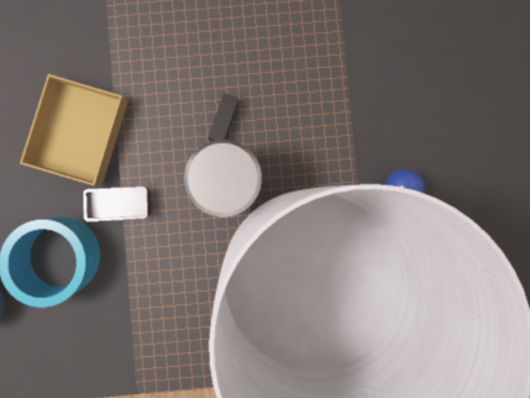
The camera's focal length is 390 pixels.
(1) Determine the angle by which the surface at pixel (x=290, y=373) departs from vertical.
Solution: 3°
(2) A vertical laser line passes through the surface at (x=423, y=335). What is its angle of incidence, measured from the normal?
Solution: 88°
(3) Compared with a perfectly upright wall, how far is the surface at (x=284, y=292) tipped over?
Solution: 90°
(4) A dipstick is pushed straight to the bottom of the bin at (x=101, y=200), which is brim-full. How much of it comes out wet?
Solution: 2cm
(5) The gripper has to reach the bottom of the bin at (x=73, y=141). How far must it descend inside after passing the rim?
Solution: 3cm
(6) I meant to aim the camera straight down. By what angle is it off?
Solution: 6°
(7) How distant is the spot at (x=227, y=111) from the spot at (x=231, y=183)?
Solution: 13cm
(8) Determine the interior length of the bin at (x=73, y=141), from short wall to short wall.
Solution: 11cm
